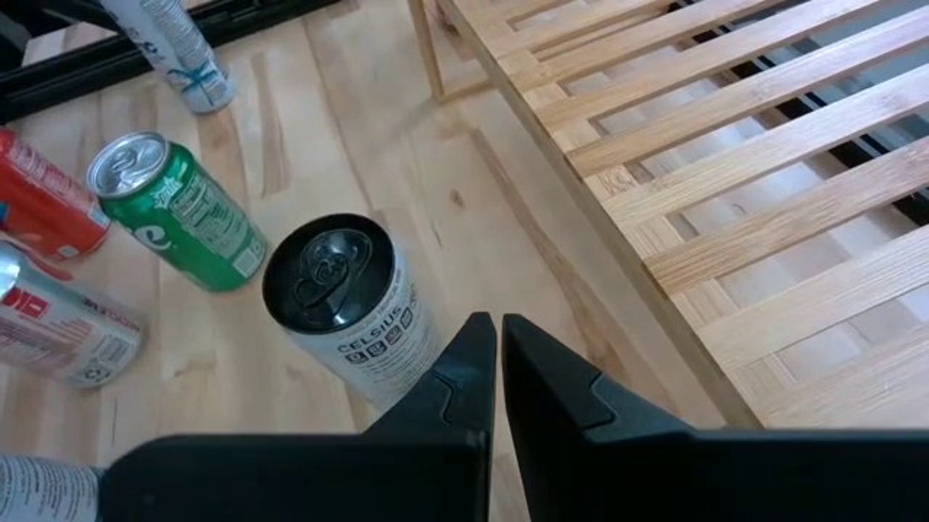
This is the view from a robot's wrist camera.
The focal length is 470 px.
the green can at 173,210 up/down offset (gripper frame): down 2.2cm
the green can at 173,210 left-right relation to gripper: left
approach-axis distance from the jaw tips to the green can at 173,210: 19.4cm
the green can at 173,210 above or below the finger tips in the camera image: above
